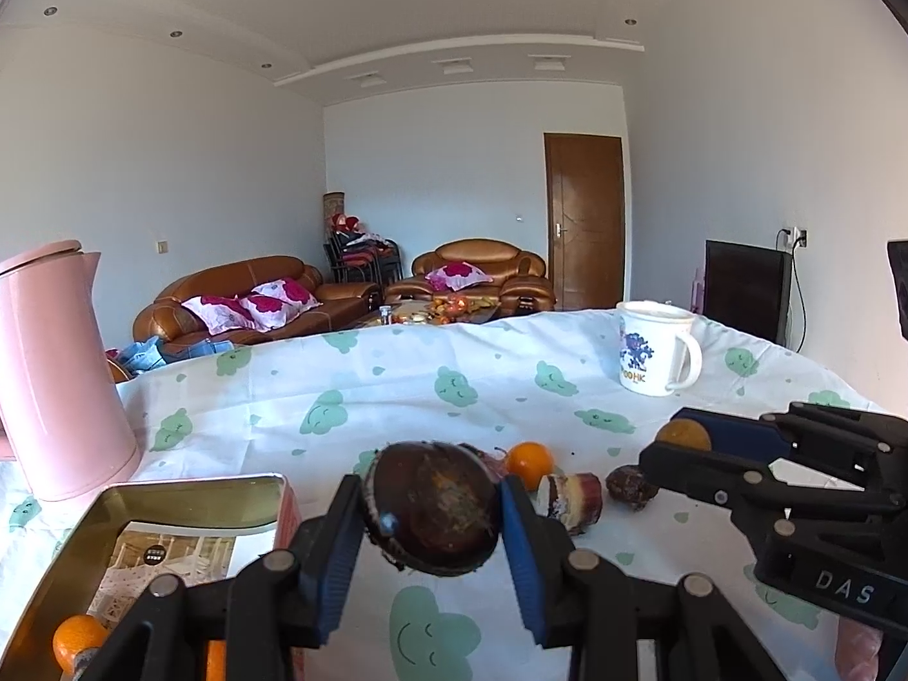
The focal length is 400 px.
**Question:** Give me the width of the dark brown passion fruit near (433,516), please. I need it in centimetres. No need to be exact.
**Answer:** About 4 centimetres.

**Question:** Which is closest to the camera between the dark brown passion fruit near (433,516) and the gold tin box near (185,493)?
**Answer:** The dark brown passion fruit.

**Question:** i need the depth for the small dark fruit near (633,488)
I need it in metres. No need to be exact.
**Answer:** About 0.23 metres.

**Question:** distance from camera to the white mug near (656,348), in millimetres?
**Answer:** About 384 millimetres.

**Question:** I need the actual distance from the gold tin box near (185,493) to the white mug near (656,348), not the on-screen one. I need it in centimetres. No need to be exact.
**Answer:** About 46 centimetres.

